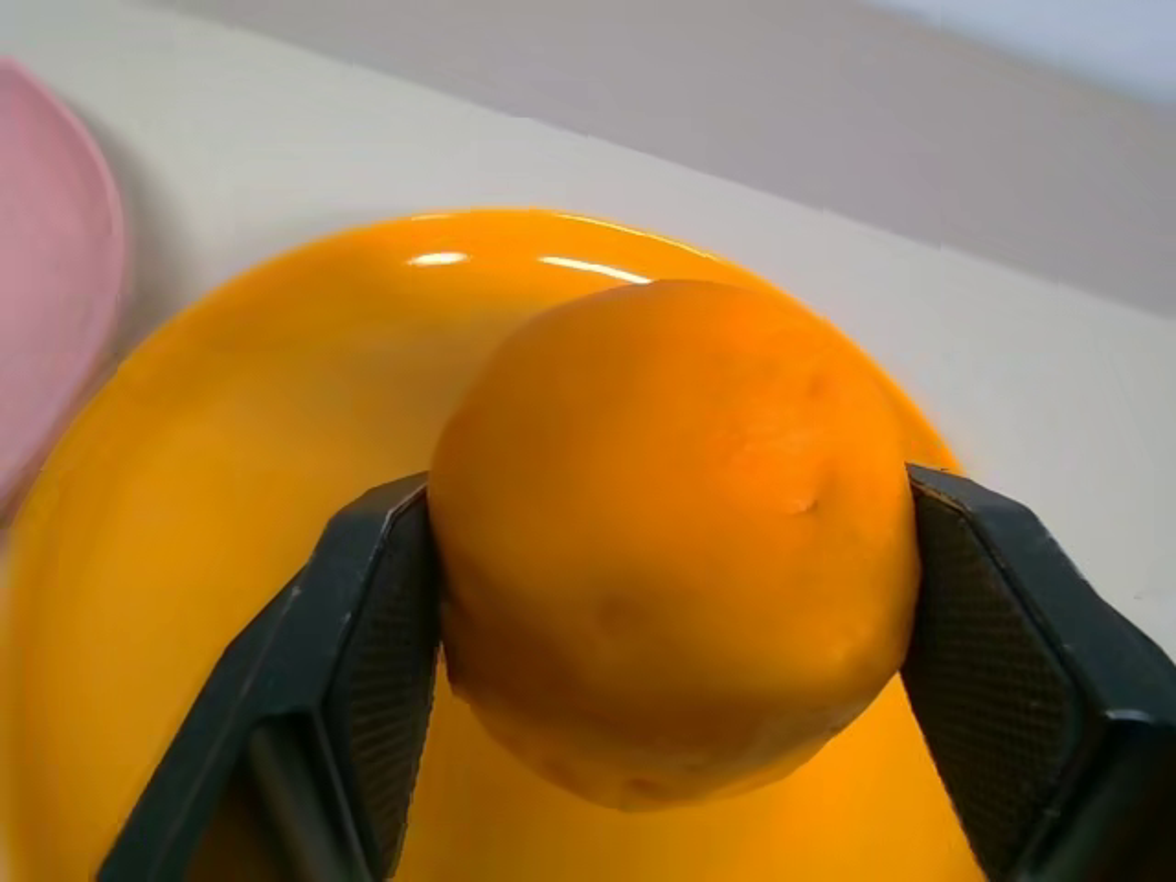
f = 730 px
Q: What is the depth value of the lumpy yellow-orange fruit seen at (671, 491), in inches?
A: 2.8 inches.
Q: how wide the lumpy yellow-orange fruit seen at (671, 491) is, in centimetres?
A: 5.2 centimetres.
